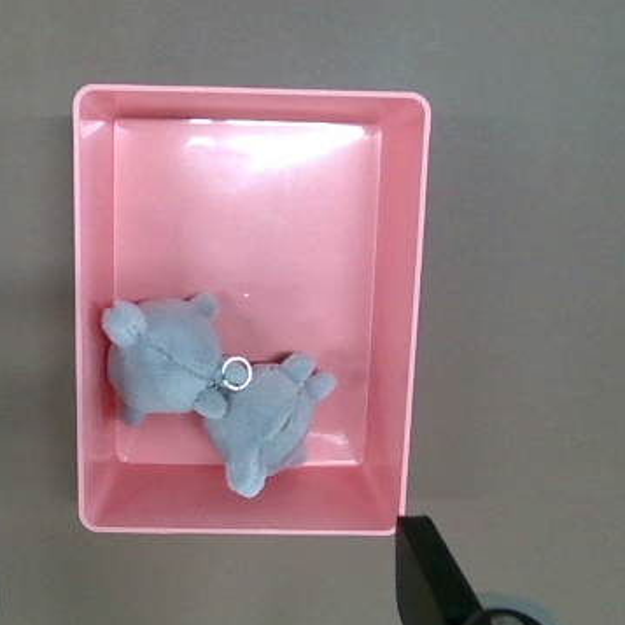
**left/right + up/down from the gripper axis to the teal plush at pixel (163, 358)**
left: 1.7 in and down: 1.4 in

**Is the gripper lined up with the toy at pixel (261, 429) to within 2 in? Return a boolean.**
false

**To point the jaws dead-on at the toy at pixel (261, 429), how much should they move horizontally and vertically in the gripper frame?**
right: 1.2 in and down: 3.7 in

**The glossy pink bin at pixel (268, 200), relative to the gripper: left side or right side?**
right

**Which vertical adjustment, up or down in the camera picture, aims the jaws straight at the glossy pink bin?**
up

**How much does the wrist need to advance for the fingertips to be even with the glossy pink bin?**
about 16.1 in

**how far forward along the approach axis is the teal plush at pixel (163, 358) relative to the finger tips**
about 13.5 in

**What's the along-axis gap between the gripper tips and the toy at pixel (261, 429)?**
about 13.7 in

